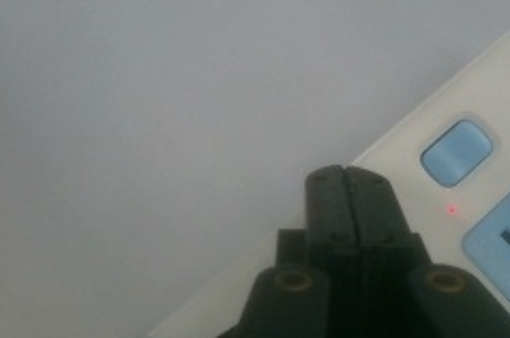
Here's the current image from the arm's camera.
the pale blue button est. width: 11 millimetres
